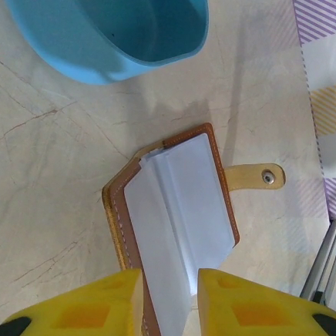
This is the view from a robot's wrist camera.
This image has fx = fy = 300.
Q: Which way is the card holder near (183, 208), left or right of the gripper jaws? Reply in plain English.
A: To reach the card holder near (183, 208), the hand has to go right.
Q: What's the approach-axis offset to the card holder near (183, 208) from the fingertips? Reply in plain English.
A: In the pointing direction, the distance still to close between the jaws and the card holder near (183, 208) is 9.8 centimeters.
